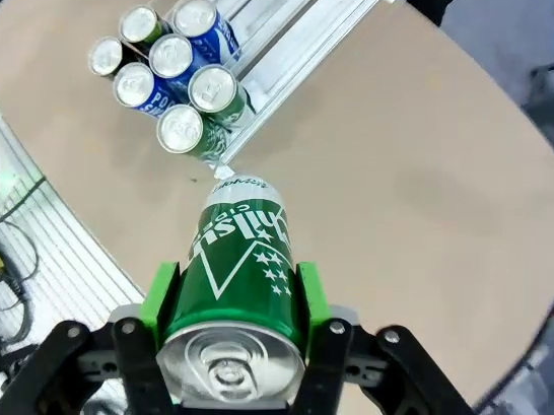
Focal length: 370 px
(1) Would a 1 in slot accommodate the green can at <184, 131> widthwise?
Solution: No.
(2) Judging by the image, how wide do you think the green-and-white can at <215, 92> is (inches)? Leave out the unit.
Solution: 1.8
